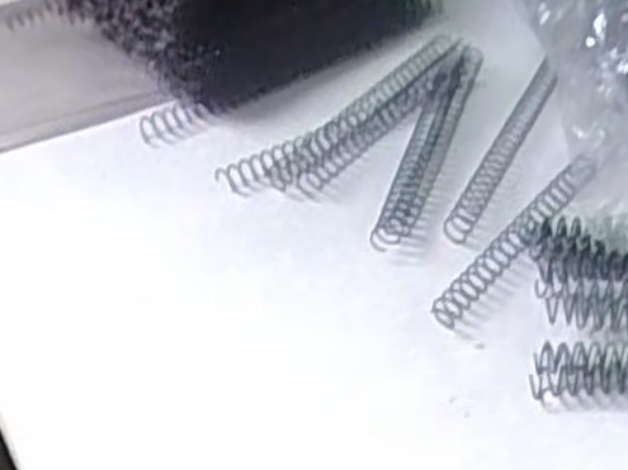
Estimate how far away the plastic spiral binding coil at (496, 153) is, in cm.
51.1
